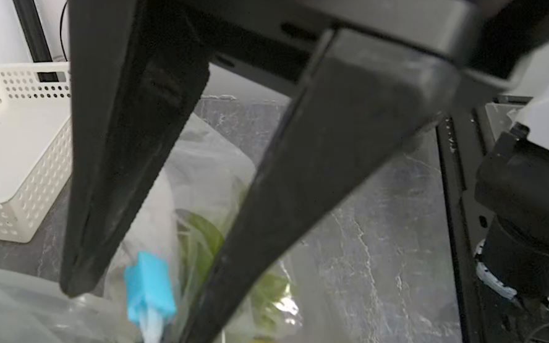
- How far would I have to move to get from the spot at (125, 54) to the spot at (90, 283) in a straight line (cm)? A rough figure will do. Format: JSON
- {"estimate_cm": 6}
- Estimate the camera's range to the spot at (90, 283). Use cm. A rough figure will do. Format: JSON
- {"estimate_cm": 11}
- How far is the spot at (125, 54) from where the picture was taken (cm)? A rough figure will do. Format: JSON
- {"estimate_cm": 8}
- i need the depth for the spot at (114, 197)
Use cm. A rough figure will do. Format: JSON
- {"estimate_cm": 10}
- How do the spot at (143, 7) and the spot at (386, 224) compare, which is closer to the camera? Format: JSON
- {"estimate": "spot at (143, 7)"}
